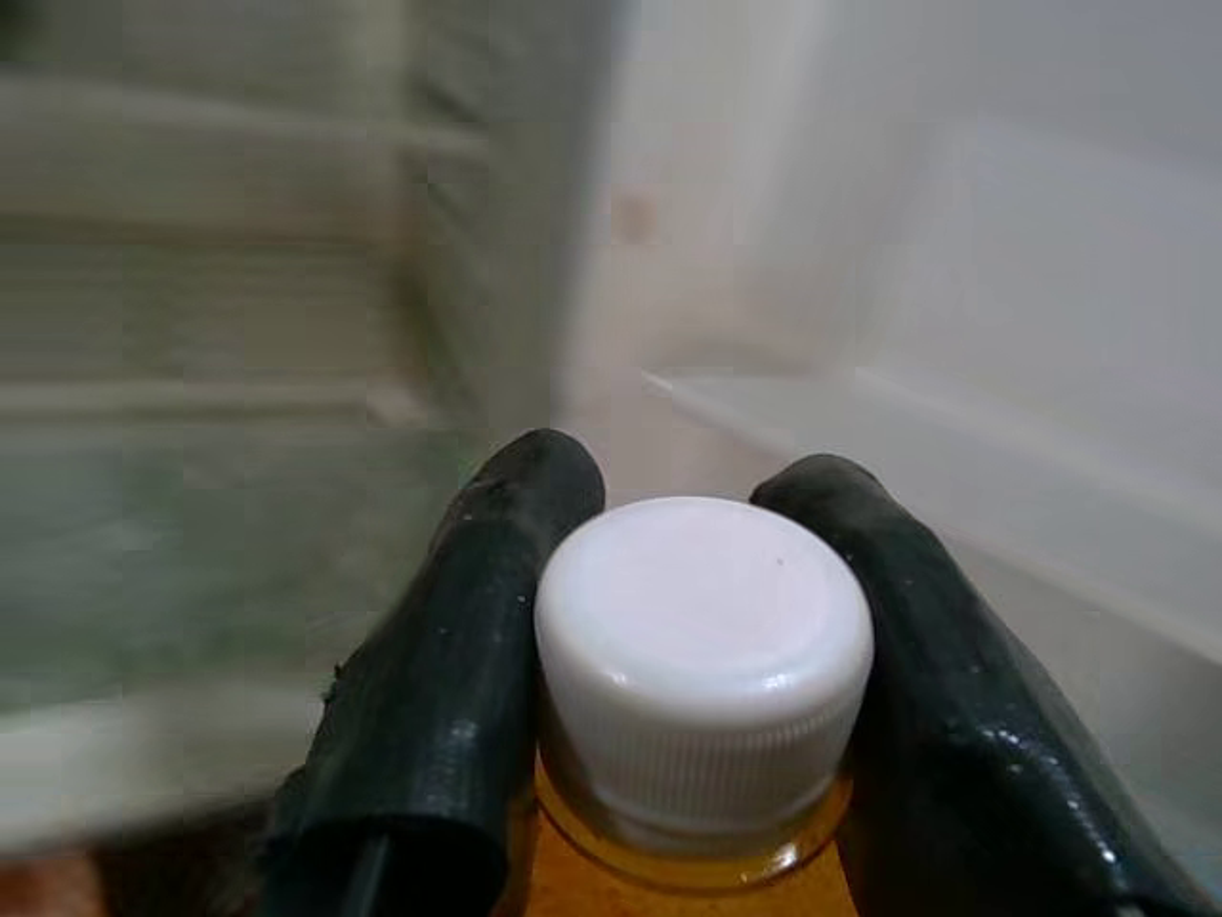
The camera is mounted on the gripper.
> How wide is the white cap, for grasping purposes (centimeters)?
2.6 centimeters.
